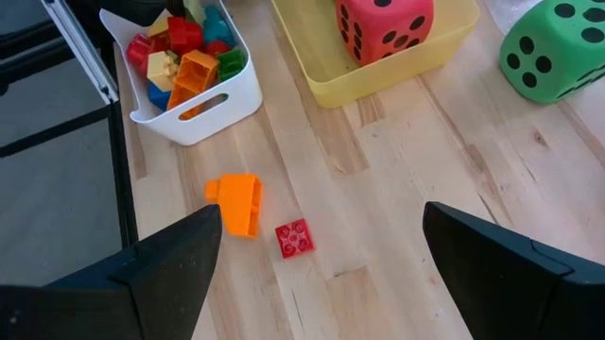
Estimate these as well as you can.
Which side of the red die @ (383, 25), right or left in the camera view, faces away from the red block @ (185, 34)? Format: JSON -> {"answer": "right"}
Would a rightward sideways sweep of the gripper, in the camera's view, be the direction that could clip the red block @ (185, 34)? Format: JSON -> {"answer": "no"}
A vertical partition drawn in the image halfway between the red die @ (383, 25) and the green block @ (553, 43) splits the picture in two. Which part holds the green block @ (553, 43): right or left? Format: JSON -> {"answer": "right"}
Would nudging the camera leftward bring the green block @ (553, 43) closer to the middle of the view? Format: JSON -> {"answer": "no"}
